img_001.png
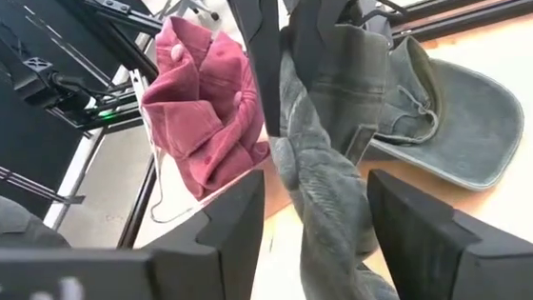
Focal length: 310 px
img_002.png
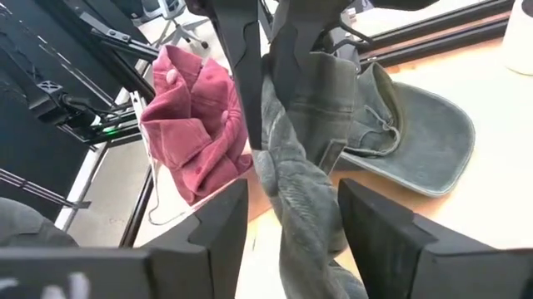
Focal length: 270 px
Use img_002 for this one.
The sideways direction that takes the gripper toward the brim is right.
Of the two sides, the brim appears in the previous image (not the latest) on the right.
